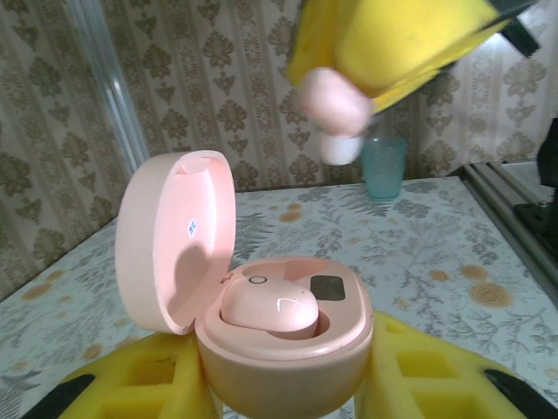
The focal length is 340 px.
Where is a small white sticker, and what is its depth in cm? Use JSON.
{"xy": [193, 226], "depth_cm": 9.0}
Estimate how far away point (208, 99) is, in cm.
73.6
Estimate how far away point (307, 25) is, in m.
0.122
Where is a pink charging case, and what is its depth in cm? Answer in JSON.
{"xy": [177, 217], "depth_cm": 8.2}
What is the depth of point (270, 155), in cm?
76.3
